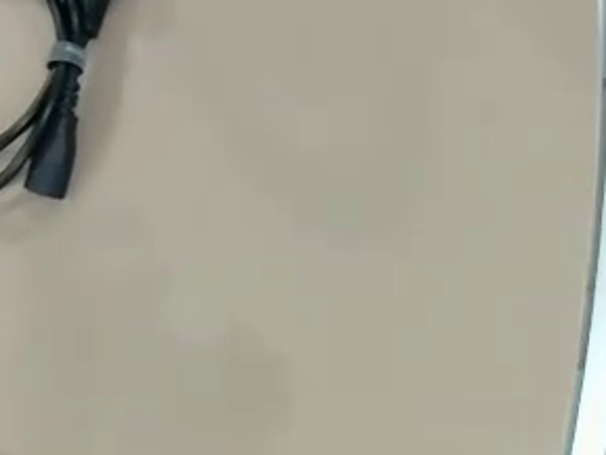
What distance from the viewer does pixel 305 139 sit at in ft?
1.27

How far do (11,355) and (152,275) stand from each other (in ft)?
0.29

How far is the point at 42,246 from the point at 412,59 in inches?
8.59

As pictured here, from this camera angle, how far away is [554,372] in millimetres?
357

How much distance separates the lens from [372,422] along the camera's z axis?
0.36 metres

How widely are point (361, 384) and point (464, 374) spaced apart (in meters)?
0.05

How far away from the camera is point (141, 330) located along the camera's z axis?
377mm

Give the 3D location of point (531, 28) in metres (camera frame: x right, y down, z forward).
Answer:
(0.123, -0.108, 0.388)

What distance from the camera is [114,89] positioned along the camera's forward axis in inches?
15.78

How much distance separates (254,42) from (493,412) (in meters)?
0.23

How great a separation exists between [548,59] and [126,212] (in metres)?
0.24

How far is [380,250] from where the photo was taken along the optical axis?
0.38 meters

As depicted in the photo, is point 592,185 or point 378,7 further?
point 378,7

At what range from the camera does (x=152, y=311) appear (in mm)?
378

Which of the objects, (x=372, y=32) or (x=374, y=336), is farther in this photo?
(x=372, y=32)

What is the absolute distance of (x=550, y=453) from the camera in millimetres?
351

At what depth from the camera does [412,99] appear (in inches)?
15.23

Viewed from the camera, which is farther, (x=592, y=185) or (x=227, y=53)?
(x=227, y=53)

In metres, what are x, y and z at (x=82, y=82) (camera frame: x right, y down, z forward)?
(-0.120, -0.082, 0.403)

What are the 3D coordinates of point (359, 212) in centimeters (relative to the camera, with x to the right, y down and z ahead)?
(2.8, -0.8, 37.9)

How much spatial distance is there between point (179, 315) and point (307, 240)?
0.07 metres
